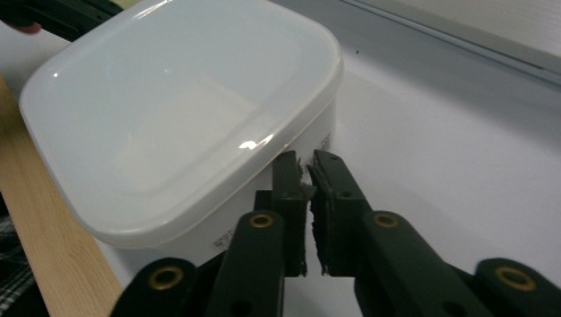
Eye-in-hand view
- Is the surface at (457, 293) nearer the camera than the surface at (24, 193) is?
a. Yes
b. No
- a. Yes
- How far away from the viewer does the surface at (536, 111) sit?
a. 330 mm
b. 157 mm
c. 1448 mm
d. 691 mm
- b. 157 mm
- Give me the range from the camera to the surface at (192, 124).
a. 145 mm
b. 87 mm
- b. 87 mm
- Estimate the camera's range to the surface at (525, 128).
a. 154 mm
b. 256 mm
- a. 154 mm
- The surface at (204, 192) — depth?
a. 20 mm
b. 38 mm
c. 73 mm
- c. 73 mm
- How far is the surface at (447, 194) from where the picture was taken?
a. 143 mm
b. 201 mm
- a. 143 mm
